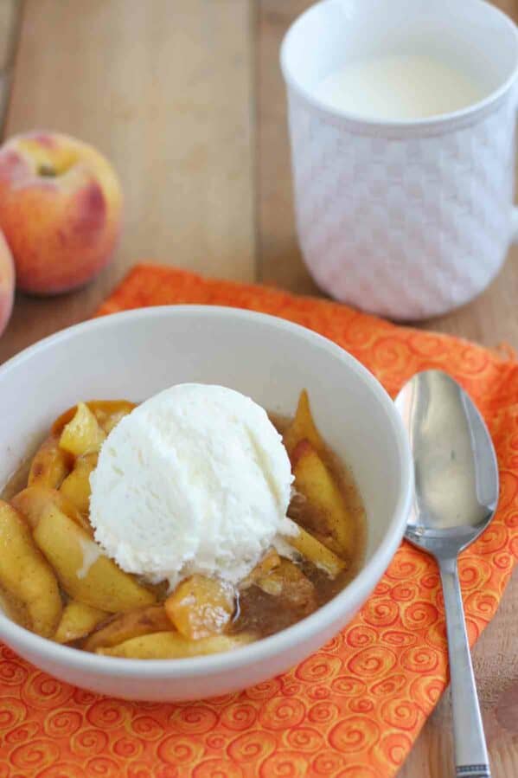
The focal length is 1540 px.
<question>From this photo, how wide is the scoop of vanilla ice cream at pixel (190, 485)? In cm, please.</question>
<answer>about 6.2 centimeters</answer>
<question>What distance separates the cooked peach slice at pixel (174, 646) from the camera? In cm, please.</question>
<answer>about 45.0 centimeters</answer>
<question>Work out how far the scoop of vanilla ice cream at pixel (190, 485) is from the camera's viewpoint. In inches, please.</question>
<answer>about 18.7 inches</answer>
